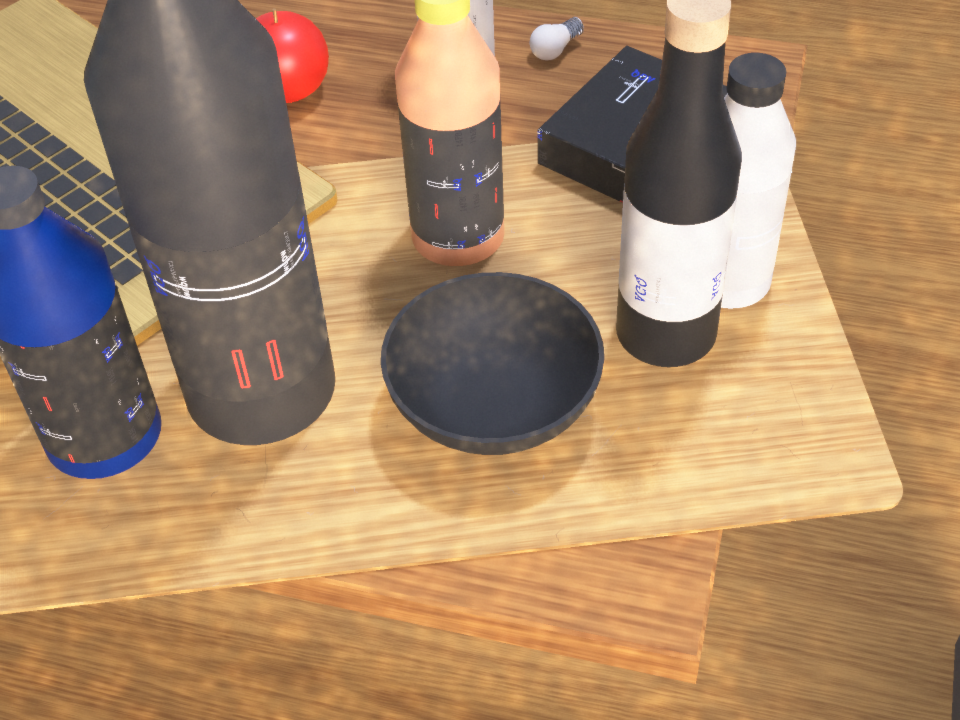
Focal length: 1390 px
Measured in 3D, the distance from the surface at 71,242 to the bowl at pixel 492,362 is 253 millimetres.
The z-distance from the camera to the surface at 114,203 is 900 millimetres.
Judging by eye, the bottle at pixel 451,136 is 790 millimetres from the camera.
For the bowl at pixel 492,362 versus the surface at 786,16, the deeper object is the surface at 786,16.
In this photo, of the surface at 458,702 and the surface at 781,190, the more distant one is the surface at 458,702.
The distance between the camera and the surface at 499,407 comes out to 792 millimetres.
The distance from the camera to the surface at 71,242 is 679 millimetres.
The surface at 499,407 and the bottle at pixel 451,136 are 156 millimetres apart.
